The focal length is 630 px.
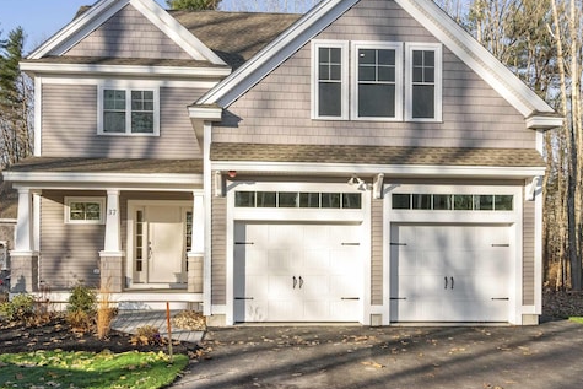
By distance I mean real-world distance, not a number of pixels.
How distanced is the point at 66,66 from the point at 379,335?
34.5ft

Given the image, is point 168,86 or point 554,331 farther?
point 168,86

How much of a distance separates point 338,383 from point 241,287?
14.8 feet

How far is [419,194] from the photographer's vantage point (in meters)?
13.0

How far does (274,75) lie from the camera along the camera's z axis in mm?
12823

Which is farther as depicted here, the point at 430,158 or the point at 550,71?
the point at 550,71

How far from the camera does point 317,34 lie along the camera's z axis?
12894 mm

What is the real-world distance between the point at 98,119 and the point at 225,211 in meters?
5.93

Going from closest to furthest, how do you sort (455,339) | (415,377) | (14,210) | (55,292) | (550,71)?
1. (415,377)
2. (455,339)
3. (55,292)
4. (14,210)
5. (550,71)

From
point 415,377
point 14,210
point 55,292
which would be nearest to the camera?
point 415,377

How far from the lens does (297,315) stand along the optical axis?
1282cm

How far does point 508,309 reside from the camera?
13188mm

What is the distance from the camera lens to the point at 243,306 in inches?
499

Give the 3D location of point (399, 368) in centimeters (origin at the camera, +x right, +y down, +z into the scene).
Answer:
(160, 258, 940)

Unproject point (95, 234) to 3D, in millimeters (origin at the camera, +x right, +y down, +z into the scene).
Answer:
(-5234, 1078, 16584)

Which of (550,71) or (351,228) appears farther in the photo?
(550,71)

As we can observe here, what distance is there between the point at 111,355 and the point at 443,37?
8963 millimetres

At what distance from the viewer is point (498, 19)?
28687 millimetres

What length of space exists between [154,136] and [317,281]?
6.55 meters

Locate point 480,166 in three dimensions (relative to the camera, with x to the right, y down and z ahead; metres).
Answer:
(3.77, -0.57, 12.55)

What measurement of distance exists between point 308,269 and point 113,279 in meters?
4.83

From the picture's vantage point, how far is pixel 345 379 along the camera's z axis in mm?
8729

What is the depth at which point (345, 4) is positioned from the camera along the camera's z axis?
508 inches
